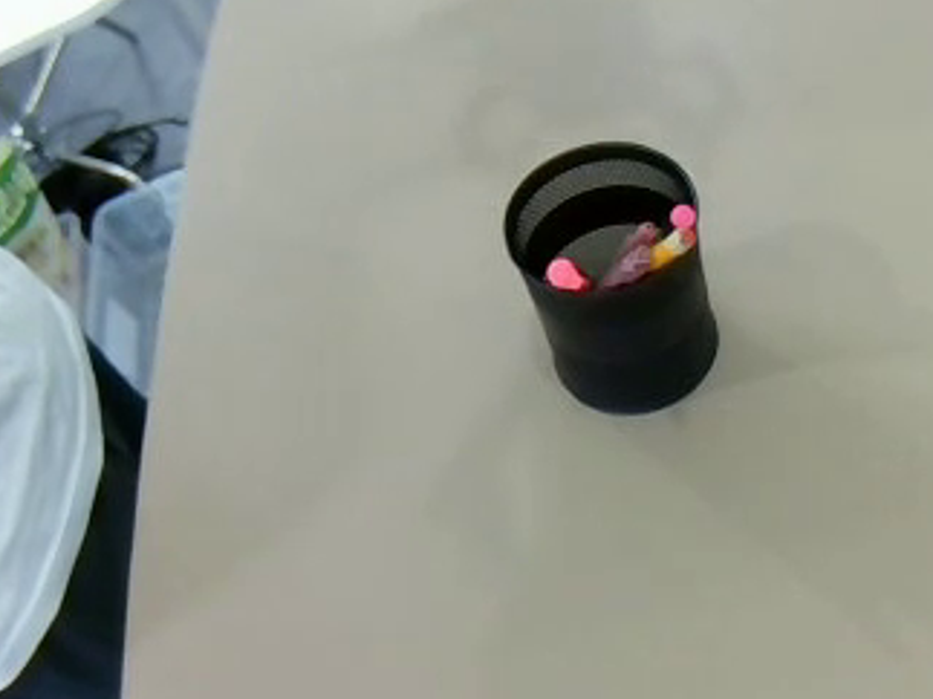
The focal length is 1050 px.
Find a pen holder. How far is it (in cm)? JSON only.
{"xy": [616, 322], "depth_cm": 42.7}
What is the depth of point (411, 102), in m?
0.622
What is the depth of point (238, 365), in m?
0.564
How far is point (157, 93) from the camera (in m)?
2.230
